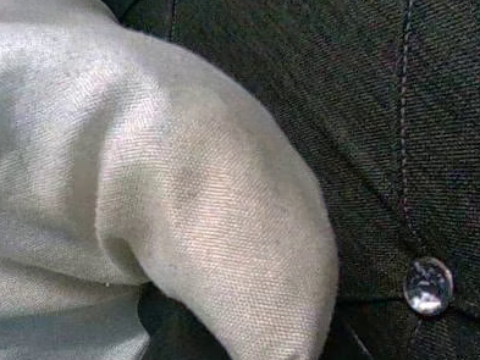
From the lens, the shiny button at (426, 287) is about 0.12 m away.
